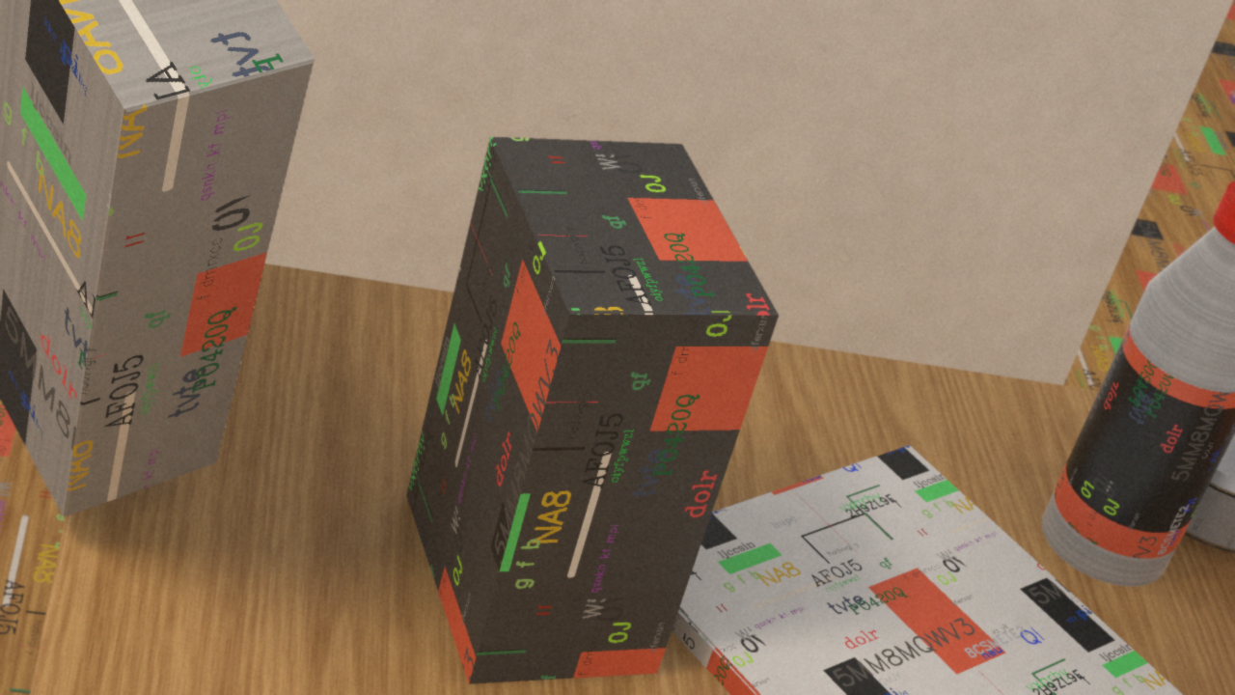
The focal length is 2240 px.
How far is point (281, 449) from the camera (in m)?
0.83
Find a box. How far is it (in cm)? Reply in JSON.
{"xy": [583, 406], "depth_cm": 68.8}
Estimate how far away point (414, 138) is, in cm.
130.7
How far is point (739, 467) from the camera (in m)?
0.88
